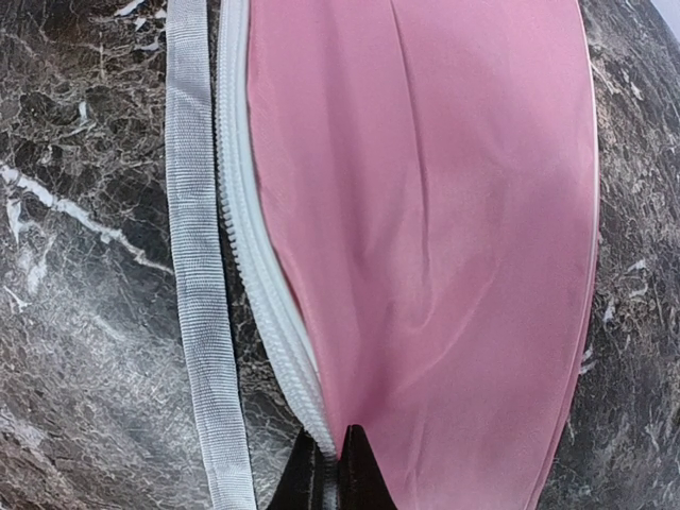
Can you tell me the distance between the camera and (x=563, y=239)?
0.496 feet

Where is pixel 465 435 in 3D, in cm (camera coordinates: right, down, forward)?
(6.0, 7.9, 13.9)

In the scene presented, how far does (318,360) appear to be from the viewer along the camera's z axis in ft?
0.364

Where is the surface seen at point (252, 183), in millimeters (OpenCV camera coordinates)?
(-27, -25, 123)

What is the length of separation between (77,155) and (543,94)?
221 mm

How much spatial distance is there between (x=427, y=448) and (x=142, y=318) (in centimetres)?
12.7

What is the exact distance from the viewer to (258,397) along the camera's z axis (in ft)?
0.435

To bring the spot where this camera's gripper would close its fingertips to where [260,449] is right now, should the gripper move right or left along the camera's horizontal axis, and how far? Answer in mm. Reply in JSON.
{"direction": "left", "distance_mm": 28}

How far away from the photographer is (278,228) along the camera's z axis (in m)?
0.119

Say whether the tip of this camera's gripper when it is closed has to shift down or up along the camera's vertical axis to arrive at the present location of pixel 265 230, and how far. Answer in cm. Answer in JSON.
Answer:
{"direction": "up", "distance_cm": 6.0}

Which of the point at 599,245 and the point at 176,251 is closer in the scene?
the point at 176,251

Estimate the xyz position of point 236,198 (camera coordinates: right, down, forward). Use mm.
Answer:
(-34, -21, 127)

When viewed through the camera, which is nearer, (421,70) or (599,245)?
(421,70)

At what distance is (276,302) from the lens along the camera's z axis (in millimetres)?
113

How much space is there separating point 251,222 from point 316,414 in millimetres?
65

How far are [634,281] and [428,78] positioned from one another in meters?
0.174

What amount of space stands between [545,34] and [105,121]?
0.755ft

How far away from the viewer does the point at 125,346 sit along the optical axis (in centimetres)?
12.4

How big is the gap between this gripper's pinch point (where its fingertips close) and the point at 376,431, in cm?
4.2

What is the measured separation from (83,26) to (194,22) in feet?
0.196

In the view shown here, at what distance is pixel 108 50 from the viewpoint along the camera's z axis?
12.6cm

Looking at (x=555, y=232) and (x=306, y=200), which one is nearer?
(x=306, y=200)

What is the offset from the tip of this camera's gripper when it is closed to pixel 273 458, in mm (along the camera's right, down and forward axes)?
(-24, 31, 39)

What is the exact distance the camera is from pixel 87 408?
0.393 ft

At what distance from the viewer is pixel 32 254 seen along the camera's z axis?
0.118 metres
